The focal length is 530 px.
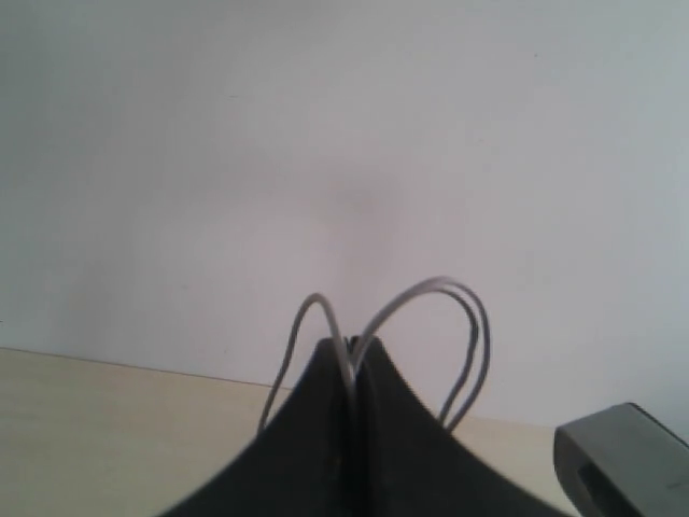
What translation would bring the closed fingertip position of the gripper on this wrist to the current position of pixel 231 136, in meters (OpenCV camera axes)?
(-0.115, -0.133, 0.429)

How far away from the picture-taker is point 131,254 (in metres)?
0.586

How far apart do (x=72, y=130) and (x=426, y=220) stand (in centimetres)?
39.9

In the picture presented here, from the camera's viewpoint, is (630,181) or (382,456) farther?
(630,181)

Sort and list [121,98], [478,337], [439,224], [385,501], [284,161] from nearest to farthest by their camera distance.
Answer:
[385,501]
[121,98]
[284,161]
[439,224]
[478,337]

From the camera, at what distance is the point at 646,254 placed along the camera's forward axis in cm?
78.1

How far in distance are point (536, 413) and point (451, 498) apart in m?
0.933

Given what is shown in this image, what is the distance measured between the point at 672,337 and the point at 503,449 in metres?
0.343

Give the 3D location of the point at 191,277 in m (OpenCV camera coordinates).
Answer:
(-0.175, 0.050, 0.617)

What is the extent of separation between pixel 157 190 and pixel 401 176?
270 millimetres

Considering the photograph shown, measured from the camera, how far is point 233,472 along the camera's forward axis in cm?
6.9

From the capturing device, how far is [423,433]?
7.7cm

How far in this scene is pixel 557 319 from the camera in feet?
2.615

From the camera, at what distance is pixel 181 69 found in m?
0.507

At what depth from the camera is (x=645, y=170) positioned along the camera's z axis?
70.5 centimetres

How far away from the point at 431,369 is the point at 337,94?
446 mm

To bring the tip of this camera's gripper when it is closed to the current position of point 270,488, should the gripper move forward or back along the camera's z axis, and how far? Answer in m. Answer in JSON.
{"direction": "back", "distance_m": 0.056}

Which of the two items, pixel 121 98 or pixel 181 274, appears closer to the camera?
pixel 121 98

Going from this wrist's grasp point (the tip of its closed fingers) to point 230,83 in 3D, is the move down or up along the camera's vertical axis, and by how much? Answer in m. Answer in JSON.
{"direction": "up", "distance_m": 0.181}

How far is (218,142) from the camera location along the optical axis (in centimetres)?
54.9

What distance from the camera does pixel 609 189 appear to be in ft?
2.316

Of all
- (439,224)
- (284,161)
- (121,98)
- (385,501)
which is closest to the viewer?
(385,501)

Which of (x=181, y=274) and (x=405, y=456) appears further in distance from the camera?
(x=181, y=274)

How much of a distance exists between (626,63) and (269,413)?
0.607 metres

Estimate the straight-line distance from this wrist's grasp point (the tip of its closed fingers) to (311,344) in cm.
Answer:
59.8

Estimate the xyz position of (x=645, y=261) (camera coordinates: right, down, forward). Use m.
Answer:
(0.446, 0.039, 0.786)

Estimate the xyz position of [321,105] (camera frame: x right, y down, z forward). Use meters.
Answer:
(-0.021, -0.136, 0.556)
